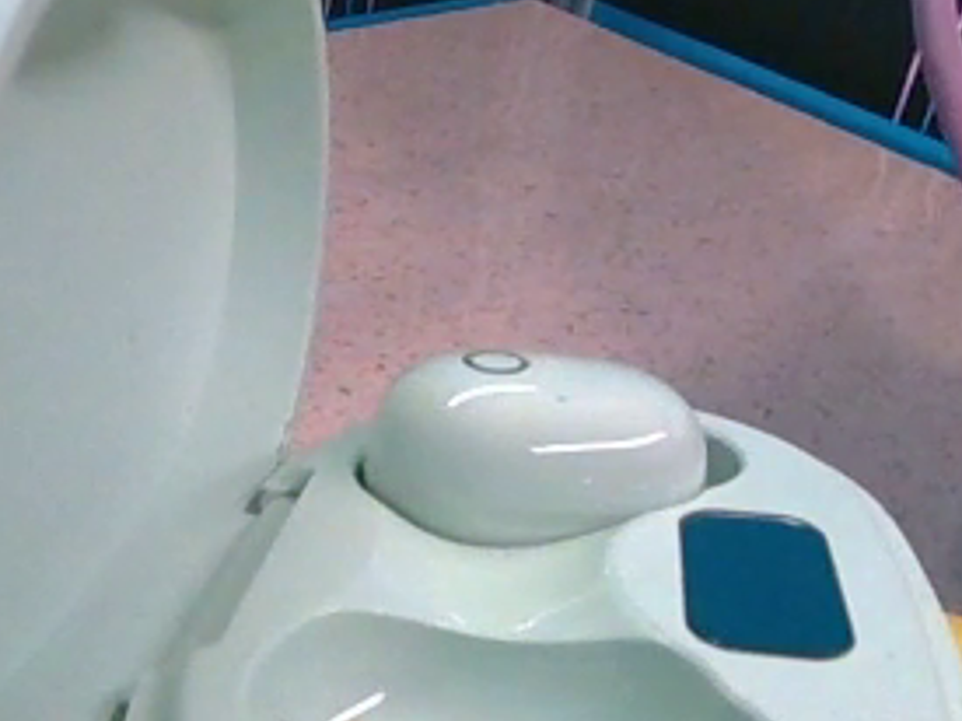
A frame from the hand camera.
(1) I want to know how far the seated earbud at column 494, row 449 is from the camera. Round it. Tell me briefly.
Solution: It's about 3 inches away.
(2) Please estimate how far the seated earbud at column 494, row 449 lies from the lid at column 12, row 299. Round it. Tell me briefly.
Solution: Best guess: 1 inch.
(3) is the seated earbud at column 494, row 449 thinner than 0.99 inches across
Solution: yes
